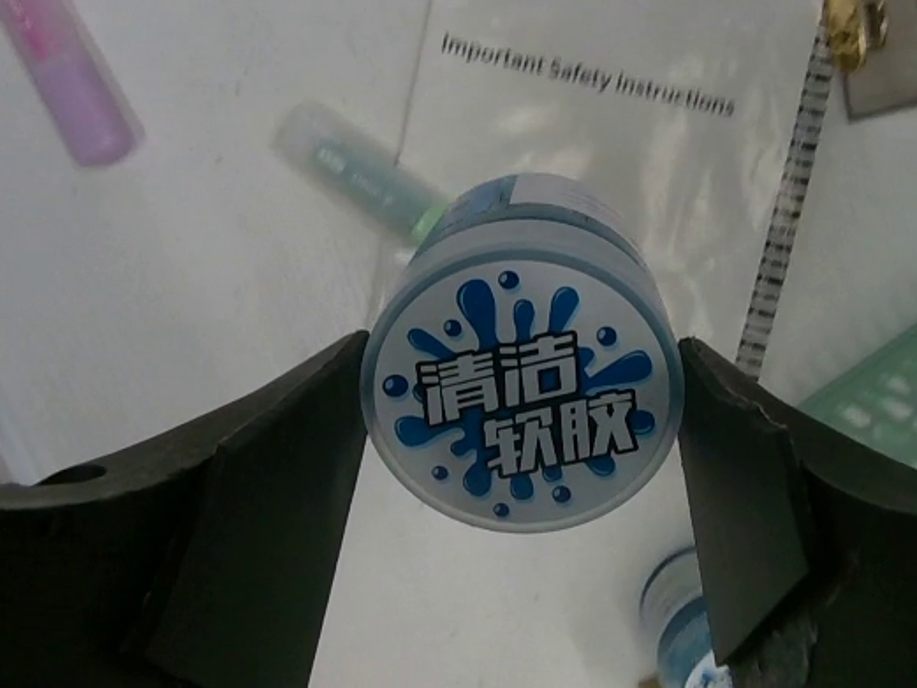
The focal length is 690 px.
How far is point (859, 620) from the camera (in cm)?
6.2
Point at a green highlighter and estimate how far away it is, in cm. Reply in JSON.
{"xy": [321, 143], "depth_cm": 29.8}
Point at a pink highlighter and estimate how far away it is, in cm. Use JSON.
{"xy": [99, 134], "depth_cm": 29.1}
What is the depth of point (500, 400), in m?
0.130
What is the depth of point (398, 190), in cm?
29.8
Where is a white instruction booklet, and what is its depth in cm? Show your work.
Pixel: (627, 9)
Edges: (422, 49), (790, 130)
Apparent size = sqrt((790 - 422)^2 + (130 - 49)^2) = 377 px
True size: about 16.8 cm
Distance from the camera = focal length * true size / apparent size = 690 * 16.8 / 377 = 30.7 cm
